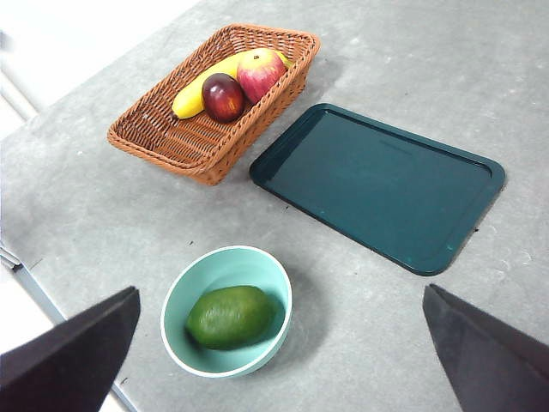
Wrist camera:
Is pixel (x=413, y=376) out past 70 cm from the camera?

No.

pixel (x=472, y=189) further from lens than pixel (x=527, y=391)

Yes.

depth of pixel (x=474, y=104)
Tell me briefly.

Along the camera's viewing axis, pixel (x=474, y=104) is 49.4 cm out.

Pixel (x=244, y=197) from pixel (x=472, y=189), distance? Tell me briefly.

Measured in 3D, the distance from pixel (x=244, y=197) to pixel (x=472, y=189) is 26.0 cm.

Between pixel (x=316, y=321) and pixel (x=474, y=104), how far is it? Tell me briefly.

Pixel (x=474, y=104) and pixel (x=316, y=321) sit about 34.2 cm from each other.

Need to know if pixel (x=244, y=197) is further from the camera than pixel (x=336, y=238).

Yes.

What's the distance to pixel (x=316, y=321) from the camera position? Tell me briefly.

Pixel (x=316, y=321) is at a depth of 37.2 cm.

